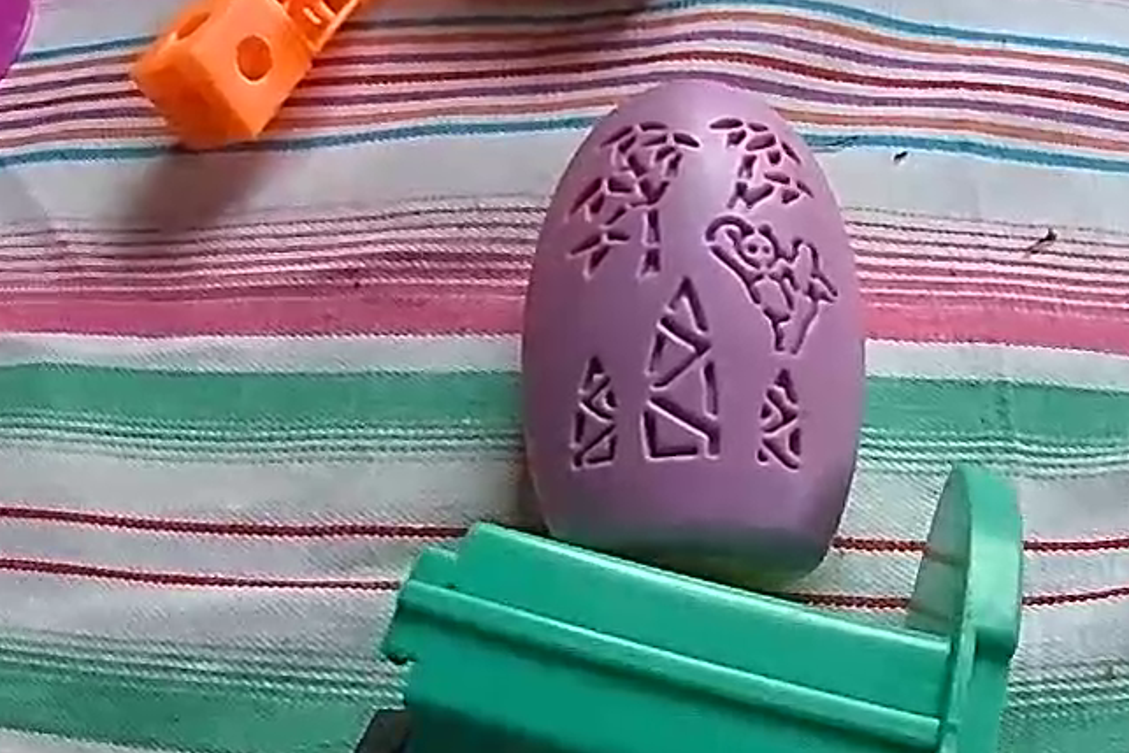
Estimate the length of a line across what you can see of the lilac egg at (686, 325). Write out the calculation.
Physical span ≈ 4.2 cm
Endpoints: (524, 304), (865, 350)
Apparent span = sqrt((865 - 524)^2 + (350 - 304)^2) = 344 px
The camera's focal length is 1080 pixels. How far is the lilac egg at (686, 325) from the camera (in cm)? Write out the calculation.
Distance from the camera = focal length * physical span / apparent span = 1080 * 4.2 / 344 = 13.2 cm
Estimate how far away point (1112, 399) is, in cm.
15.1
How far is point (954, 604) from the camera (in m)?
0.107
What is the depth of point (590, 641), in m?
0.100
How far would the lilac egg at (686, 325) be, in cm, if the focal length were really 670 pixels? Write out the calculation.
Distance from the camera = focal length * physical span / apparent span = 670 * 4.2 / 344 = 8.2 cm
